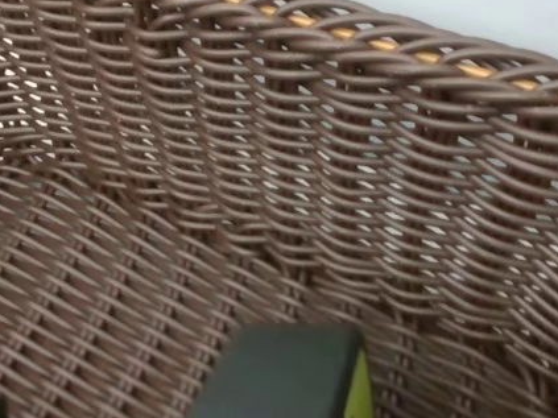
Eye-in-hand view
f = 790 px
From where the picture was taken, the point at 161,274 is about 385 mm away.
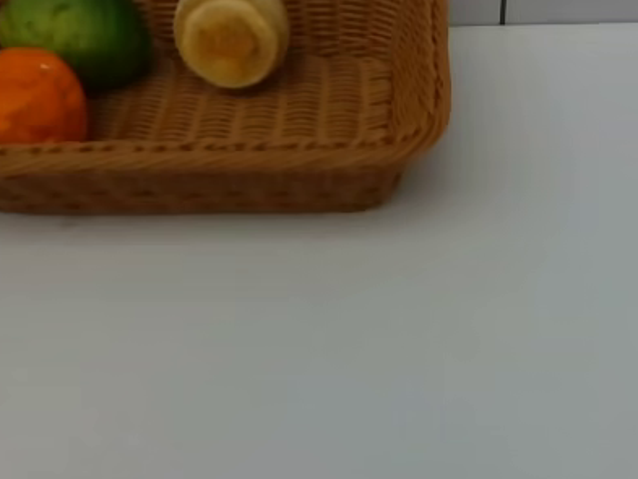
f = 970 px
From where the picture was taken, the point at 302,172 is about 497 mm away.
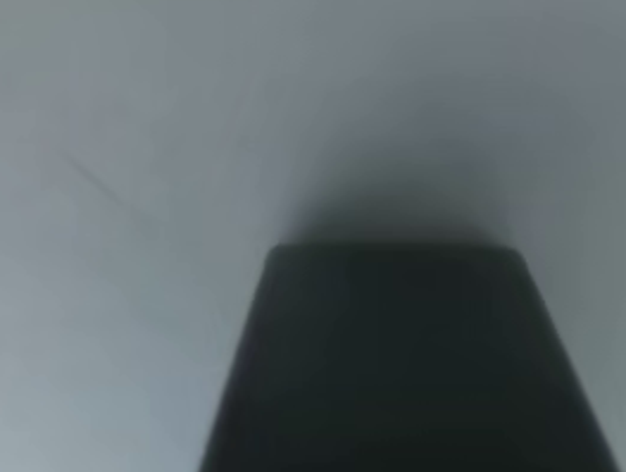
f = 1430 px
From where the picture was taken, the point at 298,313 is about 154 mm away.
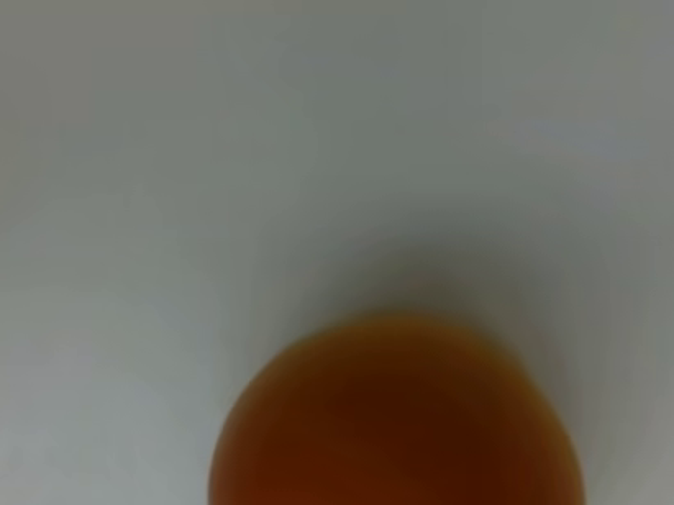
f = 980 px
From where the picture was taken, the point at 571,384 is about 200 mm away.
